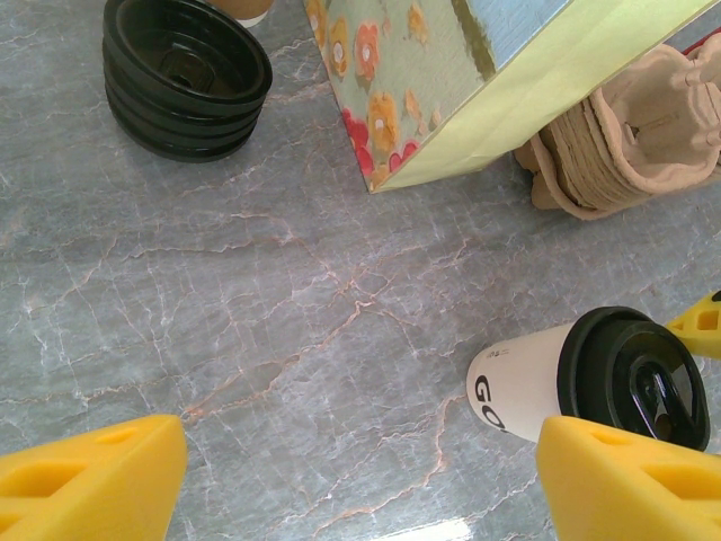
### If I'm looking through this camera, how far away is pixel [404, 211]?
33.8 centimetres

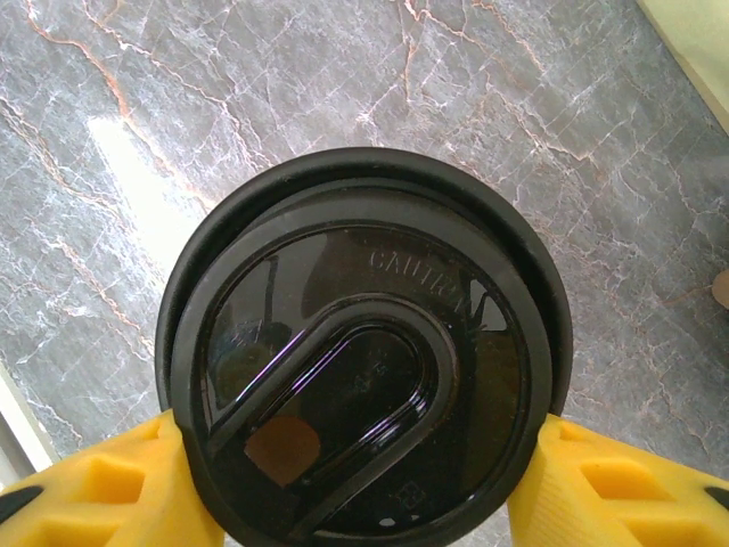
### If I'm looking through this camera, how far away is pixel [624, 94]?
19.3 centimetres

